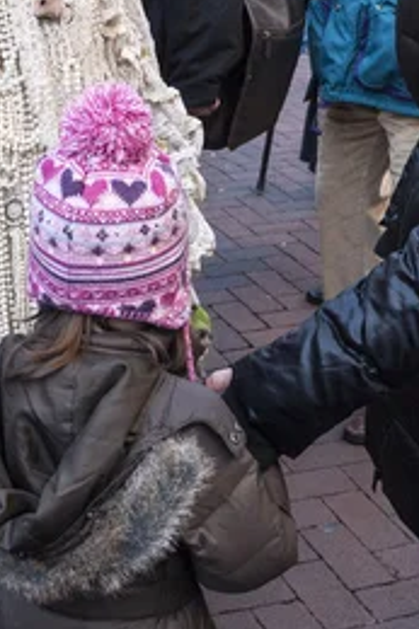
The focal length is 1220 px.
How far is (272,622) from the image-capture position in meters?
2.94

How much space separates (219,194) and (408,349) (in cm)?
449

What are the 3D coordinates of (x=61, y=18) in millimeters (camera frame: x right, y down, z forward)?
(-268, -540, 2181)

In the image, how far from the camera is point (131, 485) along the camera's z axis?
1603mm

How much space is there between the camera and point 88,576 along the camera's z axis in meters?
1.66

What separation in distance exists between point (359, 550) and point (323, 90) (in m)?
1.41

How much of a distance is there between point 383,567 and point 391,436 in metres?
1.19

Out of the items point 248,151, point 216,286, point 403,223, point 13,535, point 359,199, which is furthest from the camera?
point 248,151

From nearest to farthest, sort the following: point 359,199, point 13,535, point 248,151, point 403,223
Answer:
1. point 13,535
2. point 403,223
3. point 359,199
4. point 248,151

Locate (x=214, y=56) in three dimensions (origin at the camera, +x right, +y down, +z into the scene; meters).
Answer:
(0.01, -0.69, 3.25)

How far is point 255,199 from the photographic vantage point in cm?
605

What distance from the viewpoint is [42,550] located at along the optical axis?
1.62 m

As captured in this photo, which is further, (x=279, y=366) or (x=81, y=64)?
(x=81, y=64)

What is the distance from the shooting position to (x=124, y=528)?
1.62m

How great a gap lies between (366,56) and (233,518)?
2.18 metres

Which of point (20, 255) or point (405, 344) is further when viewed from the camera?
point (20, 255)

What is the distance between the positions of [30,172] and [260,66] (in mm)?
1469

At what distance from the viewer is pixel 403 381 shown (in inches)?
66.8

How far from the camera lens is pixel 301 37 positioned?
3.62 meters

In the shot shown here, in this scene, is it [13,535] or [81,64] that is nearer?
[13,535]

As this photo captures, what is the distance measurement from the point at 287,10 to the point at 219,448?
2.18 metres

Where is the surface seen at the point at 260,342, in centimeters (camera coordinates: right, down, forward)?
(18, 10, 443)

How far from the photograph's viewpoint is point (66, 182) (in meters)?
1.58
